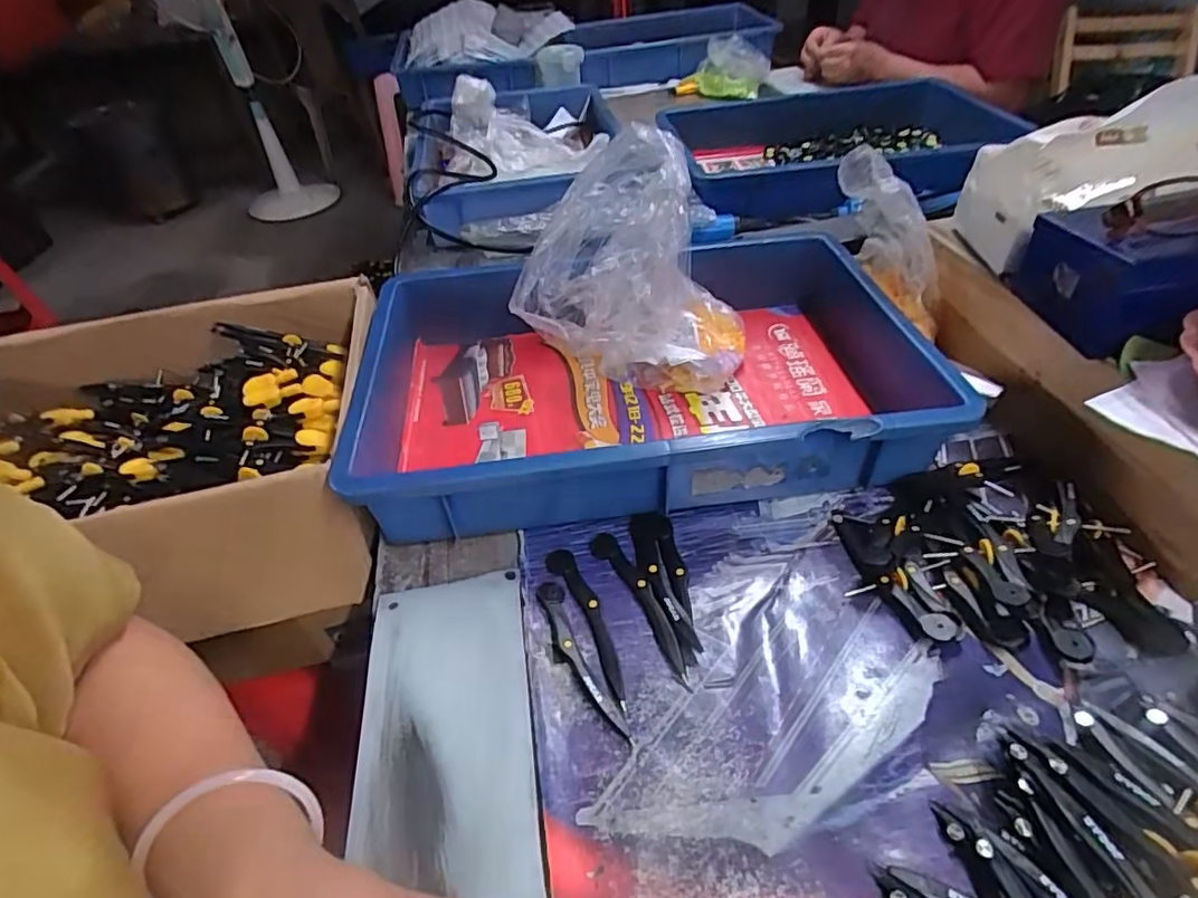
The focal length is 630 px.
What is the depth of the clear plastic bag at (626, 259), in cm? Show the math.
Edge pixels: (679, 143), (558, 349)
Physical size ≈ 21.0 cm
Apparent size = √((679 − 558)² + (349 − 143)²) = 239 px
Depth = focal length × physical size ÷ apparent size = 630 × 21.0 ÷ 239 = 55.4 cm
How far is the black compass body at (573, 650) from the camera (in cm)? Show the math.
Edge pixels: (549, 574), (633, 745)
Physical size ≈ 11.9 cm
Apparent size = √((633 − 549)² + (745 − 574)²) = 191 px
Depth = focal length × physical size ÷ apparent size = 630 × 11.9 ÷ 191 = 39.3 cm
